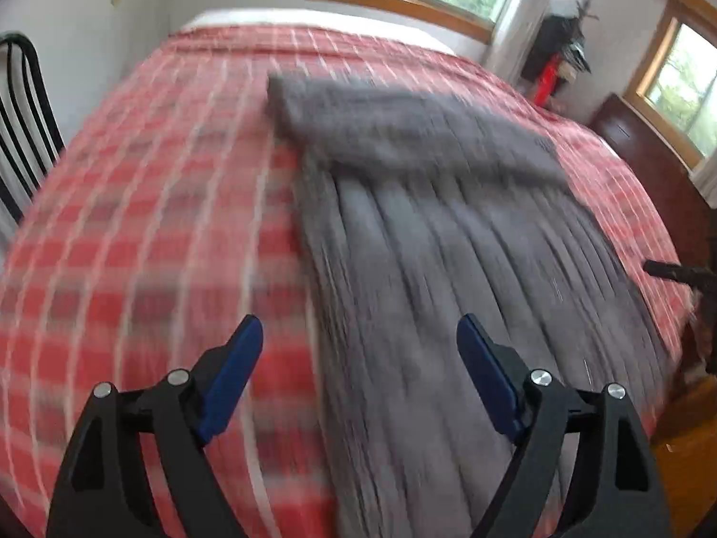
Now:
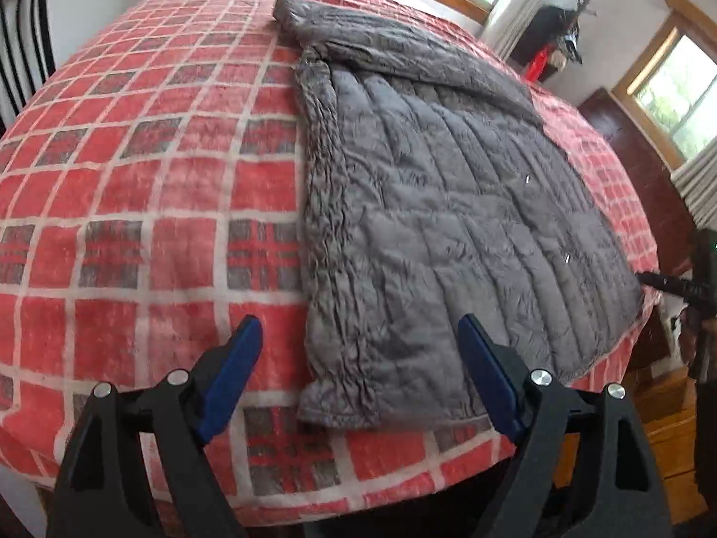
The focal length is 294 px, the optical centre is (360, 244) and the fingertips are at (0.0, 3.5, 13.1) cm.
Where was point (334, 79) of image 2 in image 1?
[342, 201]
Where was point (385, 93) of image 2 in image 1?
[402, 214]
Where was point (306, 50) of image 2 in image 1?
[306, 158]
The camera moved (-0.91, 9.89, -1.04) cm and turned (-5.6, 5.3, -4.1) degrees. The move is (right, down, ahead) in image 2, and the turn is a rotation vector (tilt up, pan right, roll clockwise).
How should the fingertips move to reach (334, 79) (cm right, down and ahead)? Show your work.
In image 1: (342, 201)
Lens distortion: too large to triangulate
Estimated depth: about 24.1 cm
Right of the camera: about -2.4 cm
Down from the camera: about -15.3 cm
Offset = (right, down, depth) - fingertips = (-2.4, -15.3, 24.1) - (0.0, 3.5, 13.1) = (-2.4, -18.8, 11.0) cm
Would the fingertips close on that exact spot? no
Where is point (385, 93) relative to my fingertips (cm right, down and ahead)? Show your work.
In image 1: (402, 214)
Lens distortion: too large to triangulate
Estimated depth: about 25.6 cm
Right of the camera: about 2.5 cm
Down from the camera: about -14.6 cm
Offset = (right, down, depth) - fingertips = (2.5, -14.6, 25.6) - (0.0, 3.5, 13.1) = (2.5, -18.1, 12.5) cm
Would the fingertips close on that exact spot? no
